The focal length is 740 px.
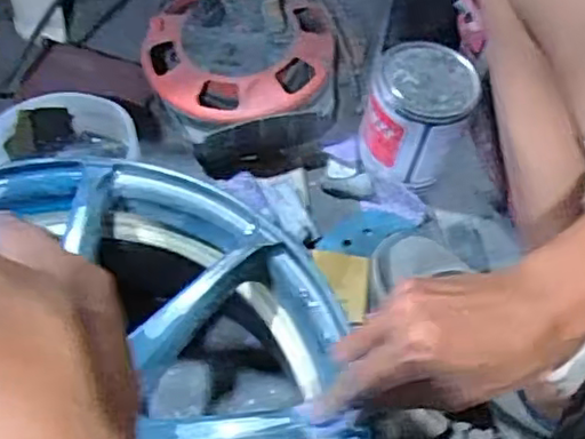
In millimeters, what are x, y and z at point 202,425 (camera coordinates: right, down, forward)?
(-54, 125, 458)

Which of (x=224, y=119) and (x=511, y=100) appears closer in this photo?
(x=511, y=100)

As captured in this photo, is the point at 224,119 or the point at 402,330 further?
the point at 224,119

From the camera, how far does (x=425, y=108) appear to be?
683mm

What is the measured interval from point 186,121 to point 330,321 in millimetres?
344

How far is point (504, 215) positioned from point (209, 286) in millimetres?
383

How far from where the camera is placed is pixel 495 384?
409mm

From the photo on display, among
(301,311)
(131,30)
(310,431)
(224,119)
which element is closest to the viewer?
(310,431)

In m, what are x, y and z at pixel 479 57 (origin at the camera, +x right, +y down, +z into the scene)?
(0.189, -0.164, 0.730)

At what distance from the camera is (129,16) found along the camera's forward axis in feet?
2.907

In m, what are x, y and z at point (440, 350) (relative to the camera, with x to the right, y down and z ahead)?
(0.079, 0.069, 0.391)

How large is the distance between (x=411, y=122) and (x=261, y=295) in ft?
0.794

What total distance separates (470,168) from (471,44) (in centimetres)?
13.2

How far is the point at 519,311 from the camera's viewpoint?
401mm

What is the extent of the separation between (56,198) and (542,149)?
365 mm

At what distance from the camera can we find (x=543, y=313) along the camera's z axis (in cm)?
39.8

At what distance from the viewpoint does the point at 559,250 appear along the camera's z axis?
41.5cm

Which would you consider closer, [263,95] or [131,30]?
[263,95]

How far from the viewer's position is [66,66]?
770mm

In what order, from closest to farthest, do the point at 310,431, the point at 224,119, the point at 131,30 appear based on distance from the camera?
the point at 310,431, the point at 224,119, the point at 131,30

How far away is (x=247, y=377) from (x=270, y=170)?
229 millimetres

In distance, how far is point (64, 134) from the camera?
76.3cm

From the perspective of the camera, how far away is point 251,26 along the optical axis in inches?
30.72
